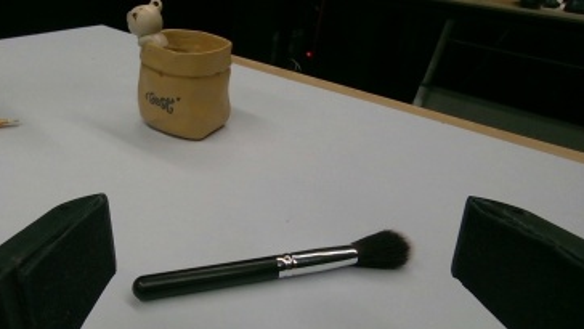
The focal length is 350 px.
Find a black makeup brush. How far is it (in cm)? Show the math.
Location: (377, 252)
Opposite edges: (137, 296), (407, 246)
Span in pixels = sqrt((407 - 137)^2 + (296 - 246)^2) = 275 px
True span ≈ 14.6 cm
Depth = focal length * true span / span in pixels = 350 * 14.6 / 275 = 18.6 cm
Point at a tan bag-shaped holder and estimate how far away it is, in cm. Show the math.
Location: (185, 103)
Opposite edges: (138, 84), (227, 84)
Span in pixels = 227 - 138 = 89 px
True span ≈ 7.7 cm
Depth = focal length * true span / span in pixels = 350 * 7.7 / 89 = 30.3 cm
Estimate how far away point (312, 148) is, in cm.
31.8
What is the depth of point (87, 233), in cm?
7.3
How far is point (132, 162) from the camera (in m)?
0.28
